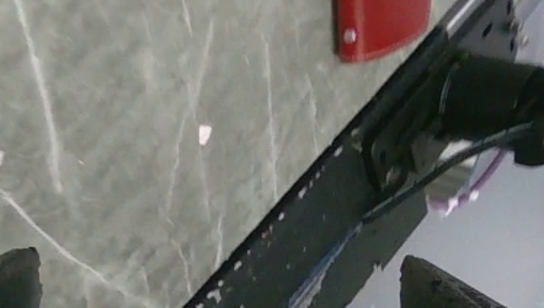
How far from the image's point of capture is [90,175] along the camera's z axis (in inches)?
10.64

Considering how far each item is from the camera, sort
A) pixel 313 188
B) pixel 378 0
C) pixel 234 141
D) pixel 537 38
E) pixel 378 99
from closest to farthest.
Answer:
1. pixel 234 141
2. pixel 378 0
3. pixel 313 188
4. pixel 378 99
5. pixel 537 38

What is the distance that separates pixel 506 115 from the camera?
41.9 cm

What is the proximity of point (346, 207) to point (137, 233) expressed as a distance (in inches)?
6.61

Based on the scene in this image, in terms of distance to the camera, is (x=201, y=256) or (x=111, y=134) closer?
(x=111, y=134)

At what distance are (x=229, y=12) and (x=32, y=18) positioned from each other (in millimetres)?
101

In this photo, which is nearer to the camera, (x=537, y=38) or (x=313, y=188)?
(x=313, y=188)

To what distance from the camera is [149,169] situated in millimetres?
293

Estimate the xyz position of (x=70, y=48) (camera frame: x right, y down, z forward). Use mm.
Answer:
(-81, -42, 250)

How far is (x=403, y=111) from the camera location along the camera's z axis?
16.91 inches

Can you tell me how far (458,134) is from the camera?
45.1cm

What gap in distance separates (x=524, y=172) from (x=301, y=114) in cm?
36.7

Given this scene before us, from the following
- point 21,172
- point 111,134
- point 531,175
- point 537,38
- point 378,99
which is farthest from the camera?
point 531,175

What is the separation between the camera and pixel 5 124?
0.237 meters

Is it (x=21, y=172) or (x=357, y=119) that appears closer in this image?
(x=21, y=172)

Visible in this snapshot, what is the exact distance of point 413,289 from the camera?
13.7 cm

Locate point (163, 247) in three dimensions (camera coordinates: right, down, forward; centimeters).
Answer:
(-5.4, 4.7, 31.0)

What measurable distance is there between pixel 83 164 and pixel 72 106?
0.026 metres

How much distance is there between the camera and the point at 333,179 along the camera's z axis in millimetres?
402

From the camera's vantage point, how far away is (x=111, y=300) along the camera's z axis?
0.294 meters

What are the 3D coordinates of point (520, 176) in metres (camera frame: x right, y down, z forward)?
(0.247, 0.023, 0.638)

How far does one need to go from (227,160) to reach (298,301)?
0.123 metres

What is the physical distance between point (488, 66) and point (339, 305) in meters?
0.194
